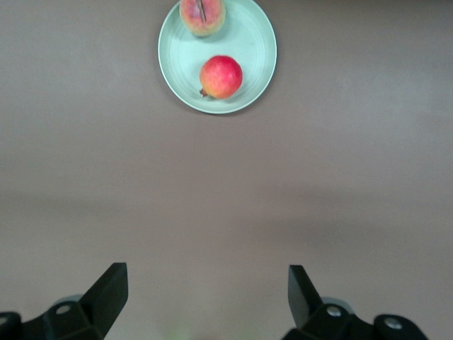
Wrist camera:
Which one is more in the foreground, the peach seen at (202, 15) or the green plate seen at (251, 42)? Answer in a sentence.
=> Of the peach seen at (202, 15) and the green plate seen at (251, 42), nearest the camera position is the peach.
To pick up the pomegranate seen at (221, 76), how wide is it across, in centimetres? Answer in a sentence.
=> The physical width of the pomegranate seen at (221, 76) comes out to 7.9 cm.
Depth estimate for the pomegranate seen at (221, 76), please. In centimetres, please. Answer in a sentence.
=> The pomegranate seen at (221, 76) has a depth from the camera of 49.1 cm.
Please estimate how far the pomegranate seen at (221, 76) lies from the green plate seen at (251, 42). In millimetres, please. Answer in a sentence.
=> The direct distance between the pomegranate seen at (221, 76) and the green plate seen at (251, 42) works out to 118 mm.
